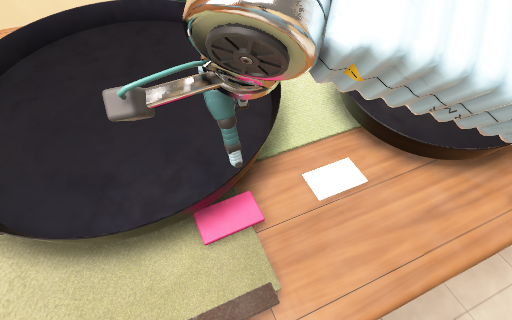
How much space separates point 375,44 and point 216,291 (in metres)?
0.358

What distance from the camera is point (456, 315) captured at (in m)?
1.027

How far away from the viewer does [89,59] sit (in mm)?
656

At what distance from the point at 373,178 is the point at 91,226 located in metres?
0.470

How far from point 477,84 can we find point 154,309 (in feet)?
1.317

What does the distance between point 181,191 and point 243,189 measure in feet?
0.341

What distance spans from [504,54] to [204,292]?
1.255 feet

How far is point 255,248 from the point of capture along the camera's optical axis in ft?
1.374

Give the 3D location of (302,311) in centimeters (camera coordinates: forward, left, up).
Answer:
(36.9, -6.0, -19.6)

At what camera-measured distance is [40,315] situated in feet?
1.191

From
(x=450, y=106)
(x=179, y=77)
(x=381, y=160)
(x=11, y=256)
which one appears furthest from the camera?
(x=179, y=77)

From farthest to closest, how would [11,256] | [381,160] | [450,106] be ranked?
[381,160] > [11,256] > [450,106]

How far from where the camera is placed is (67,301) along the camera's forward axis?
14.70 inches

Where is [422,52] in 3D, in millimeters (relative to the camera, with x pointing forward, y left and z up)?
(121, -71, 46)

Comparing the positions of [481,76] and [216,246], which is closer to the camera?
[481,76]

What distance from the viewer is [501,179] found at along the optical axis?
0.504 meters

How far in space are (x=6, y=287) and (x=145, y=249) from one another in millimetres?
183

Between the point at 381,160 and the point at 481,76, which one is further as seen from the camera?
the point at 381,160

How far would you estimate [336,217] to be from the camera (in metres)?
0.457

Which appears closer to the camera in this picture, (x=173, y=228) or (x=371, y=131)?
(x=173, y=228)

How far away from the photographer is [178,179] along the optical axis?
485 mm

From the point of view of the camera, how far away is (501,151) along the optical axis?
547 millimetres

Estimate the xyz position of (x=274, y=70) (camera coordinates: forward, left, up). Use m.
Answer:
(0.146, -0.009, 0.046)
